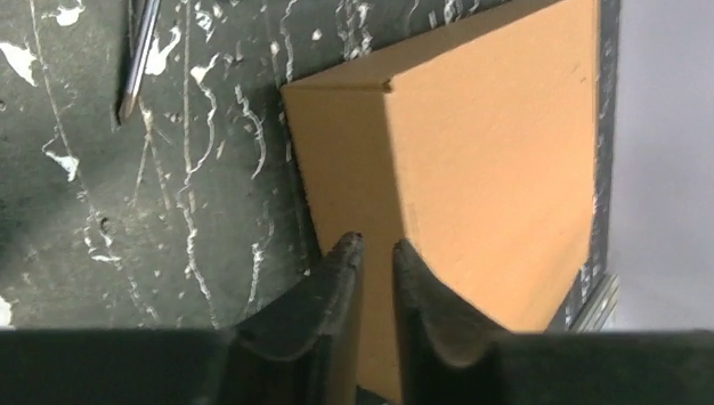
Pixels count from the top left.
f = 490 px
Which one is more distant from the lens: the spot at pixel (462, 335) or the spot at pixel (587, 322)?
1. the spot at pixel (462, 335)
2. the spot at pixel (587, 322)
Answer:
2
The spot at pixel (140, 0) is how far from the camera?
1. 17.2 cm
2. 11.3 cm
Answer:
1
From the viewpoint of this shot, is the spot at pixel (9, 5) under 30 cm away?
1. Yes
2. No
Answer:
1
I need the actual distance from the spot at pixel (682, 120) to the spot at pixel (230, 231), not the on-screen one.
1. 66.4 cm
2. 36.6 cm
3. 120.3 cm
Answer:
1
Camera-wise, the spot at pixel (682, 120) or the spot at pixel (506, 186), which is closer?
1. the spot at pixel (682, 120)
2. the spot at pixel (506, 186)
Answer:
2
What's the distance from my viewpoint to the spot at pixel (230, 231)?
1. 10.8 cm
2. 21.8 cm
Answer:
2
What is the direct line distance between the spot at pixel (462, 335) and the spot at pixel (140, 0)?
1. 16.2 cm
2. 5.8 cm
3. 3.4 cm
4. 9.7 cm
Answer:
1
